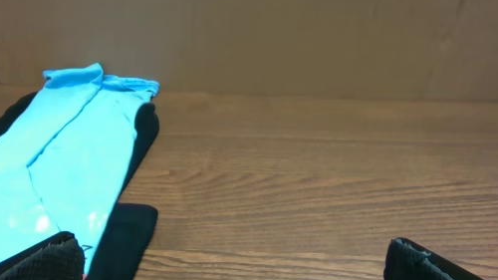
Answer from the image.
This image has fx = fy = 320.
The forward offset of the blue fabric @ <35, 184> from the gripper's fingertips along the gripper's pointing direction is 8.5 inches.
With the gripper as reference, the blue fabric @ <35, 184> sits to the left.
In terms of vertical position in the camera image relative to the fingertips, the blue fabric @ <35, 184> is further up.
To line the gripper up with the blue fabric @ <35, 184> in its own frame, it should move 8.4 inches left and 5.1 inches down.
